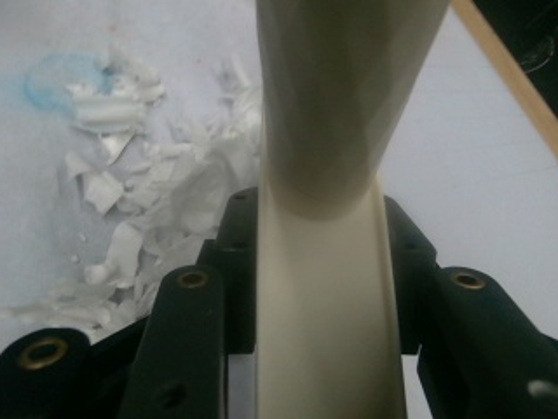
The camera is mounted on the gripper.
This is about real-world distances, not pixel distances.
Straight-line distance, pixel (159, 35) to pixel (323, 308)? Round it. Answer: ~23cm.
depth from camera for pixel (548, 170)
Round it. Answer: ~34cm.
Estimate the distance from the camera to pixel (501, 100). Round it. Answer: ~36cm.
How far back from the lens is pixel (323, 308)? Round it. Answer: ~8cm.
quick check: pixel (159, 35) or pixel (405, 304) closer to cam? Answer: Pixel (405, 304).
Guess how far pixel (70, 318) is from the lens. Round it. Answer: ~15cm.
